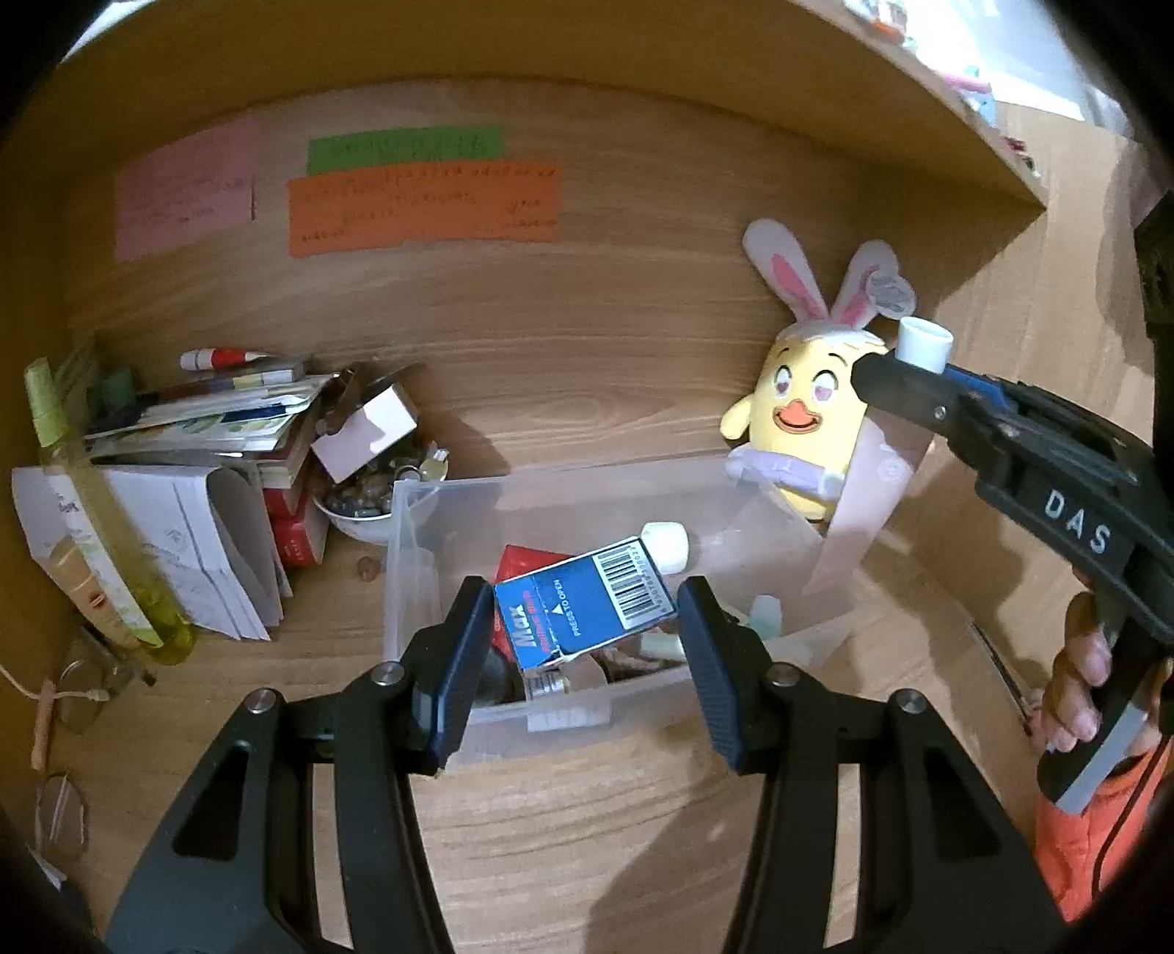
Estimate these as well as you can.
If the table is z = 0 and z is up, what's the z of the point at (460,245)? 8.2 inches
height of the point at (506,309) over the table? 6.1 inches
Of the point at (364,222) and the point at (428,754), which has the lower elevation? The point at (428,754)
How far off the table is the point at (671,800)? 0.0 inches
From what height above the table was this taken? 9.7 inches
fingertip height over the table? 5.6 inches
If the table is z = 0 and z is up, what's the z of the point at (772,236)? 9.5 inches
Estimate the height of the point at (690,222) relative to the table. 9.4 inches
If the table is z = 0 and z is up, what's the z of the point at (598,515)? 1.4 inches
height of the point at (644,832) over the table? 0.0 inches
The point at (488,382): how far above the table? 3.7 inches
